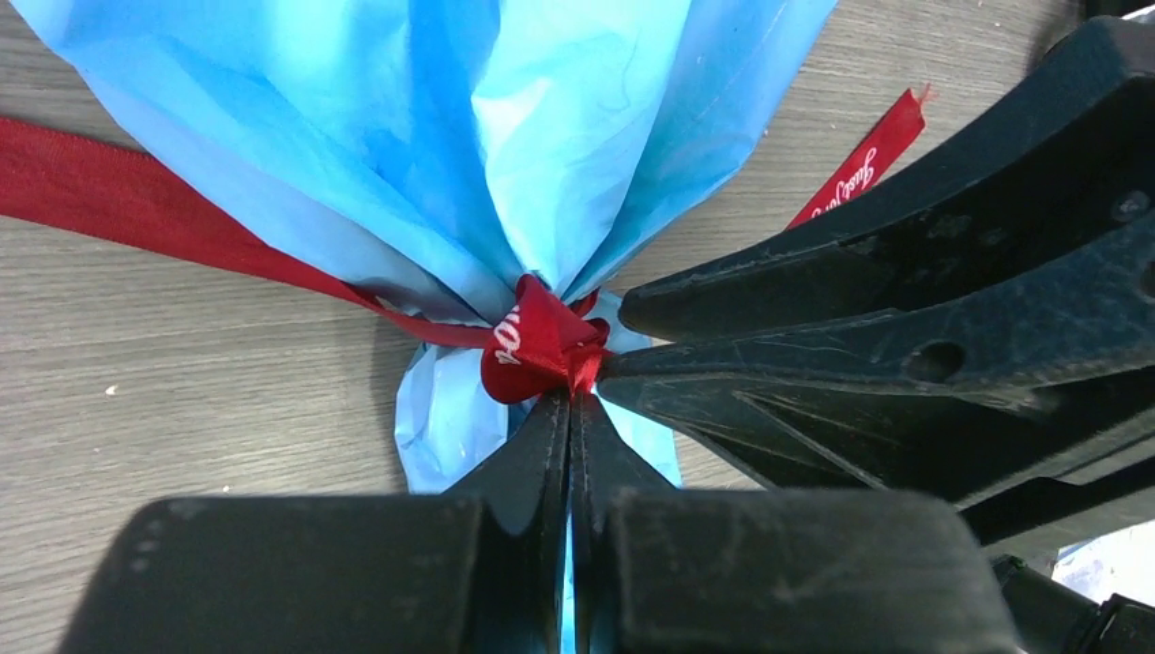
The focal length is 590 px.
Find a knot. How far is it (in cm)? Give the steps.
Position in the image: (542, 354)
Edge pixels: (492, 332), (601, 362)
Apparent size = √((601 − 492)² + (362 − 332)²) = 113 px
True size ≈ 2.7 cm
Depth = focal length × true size / apparent size = 590 × 2.7 / 113 = 14.1 cm
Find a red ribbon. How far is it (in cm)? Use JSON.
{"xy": [86, 187], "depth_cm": 15.4}
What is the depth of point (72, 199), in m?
0.154
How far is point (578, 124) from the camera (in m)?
0.135
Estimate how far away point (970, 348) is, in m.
0.095
